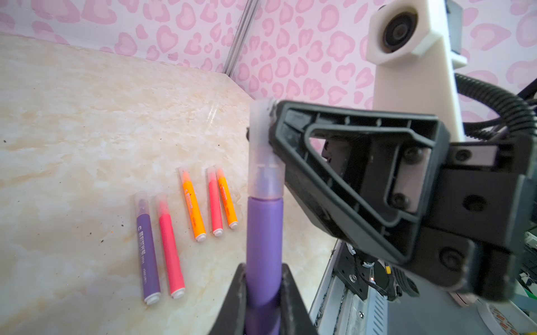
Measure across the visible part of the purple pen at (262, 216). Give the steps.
Physical size ≈ 1.3 cm
Opposite edges: (247, 216), (282, 217)
Size in the image = √((282 − 247)² + (217 − 216)²) = 35 px
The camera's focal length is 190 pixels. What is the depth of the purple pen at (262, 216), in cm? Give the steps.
Distance = focal length × physical size ÷ size in the image = 190 × 1.3 ÷ 35 = 7.1 cm
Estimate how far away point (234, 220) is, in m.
0.309
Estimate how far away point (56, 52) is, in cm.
39.2
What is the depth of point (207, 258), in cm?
26.1
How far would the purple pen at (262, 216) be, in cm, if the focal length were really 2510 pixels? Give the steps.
Distance = focal length × physical size ÷ size in the image = 2510 × 1.3 ÷ 35 = 93.2 cm
